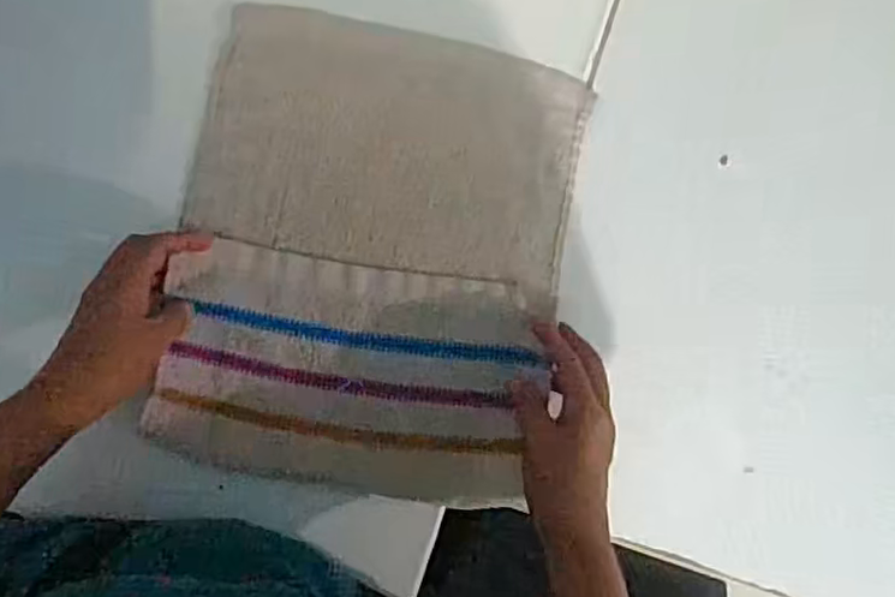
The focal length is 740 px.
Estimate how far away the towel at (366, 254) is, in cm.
51.5
